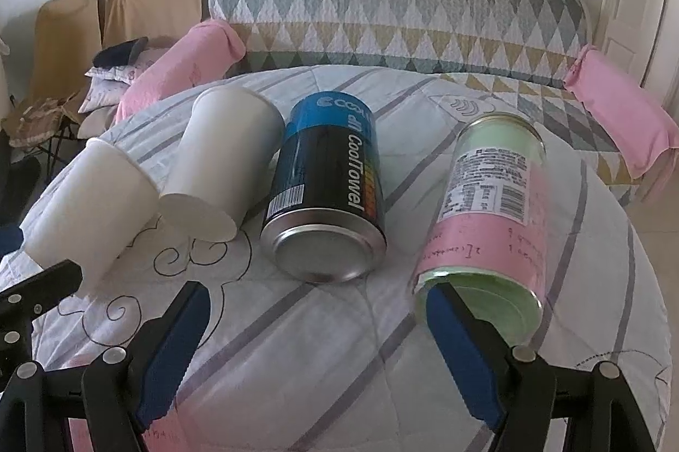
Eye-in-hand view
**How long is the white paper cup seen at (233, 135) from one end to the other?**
The longest measurement of the white paper cup seen at (233, 135) is around 10.3 centimeters.

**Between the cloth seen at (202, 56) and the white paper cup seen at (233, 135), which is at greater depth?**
For the cloth seen at (202, 56) versus the white paper cup seen at (233, 135), the deeper object is the cloth.

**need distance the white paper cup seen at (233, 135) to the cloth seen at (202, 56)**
Measured point to point, the white paper cup seen at (233, 135) and the cloth seen at (202, 56) are 88.1 centimeters apart.

